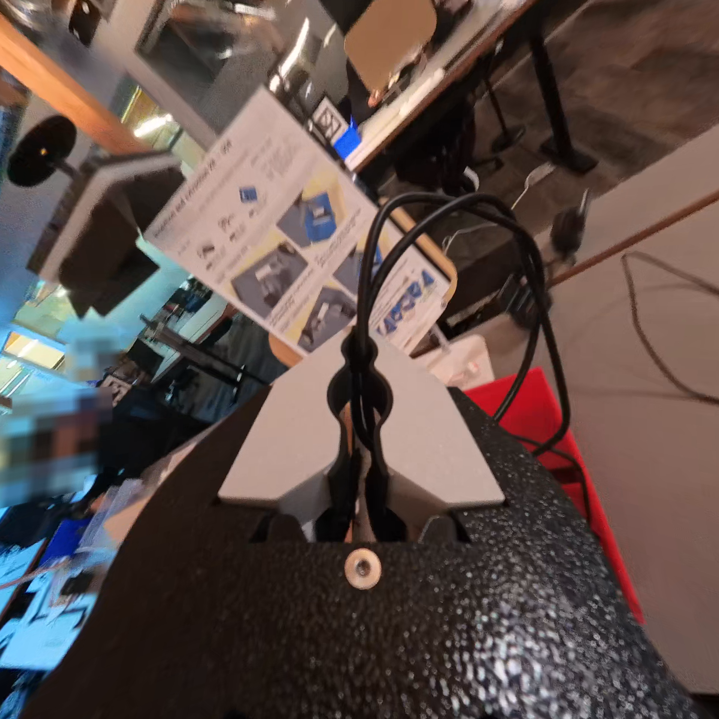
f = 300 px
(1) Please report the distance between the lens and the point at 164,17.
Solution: Somewhere near 106.0 in.
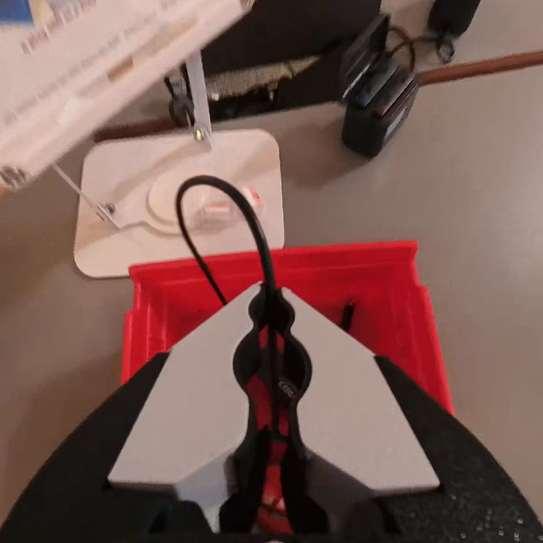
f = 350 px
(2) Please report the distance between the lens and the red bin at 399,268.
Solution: Somewhere near 10.7 in.
